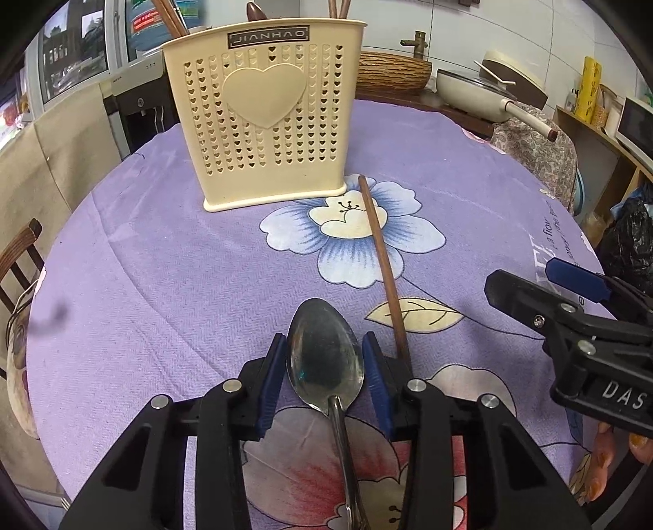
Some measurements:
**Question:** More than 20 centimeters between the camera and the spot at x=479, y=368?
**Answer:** No

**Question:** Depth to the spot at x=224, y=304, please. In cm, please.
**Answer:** Roughly 14.3 centimeters from the viewpoint.

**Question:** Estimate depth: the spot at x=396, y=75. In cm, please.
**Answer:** It's roughly 55.4 centimeters from the lens.

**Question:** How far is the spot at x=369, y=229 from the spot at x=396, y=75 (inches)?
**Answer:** Roughly 27.4 inches in a straight line.

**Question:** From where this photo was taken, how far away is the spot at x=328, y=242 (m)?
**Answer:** 0.179 meters.

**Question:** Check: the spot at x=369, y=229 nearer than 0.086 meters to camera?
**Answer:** No

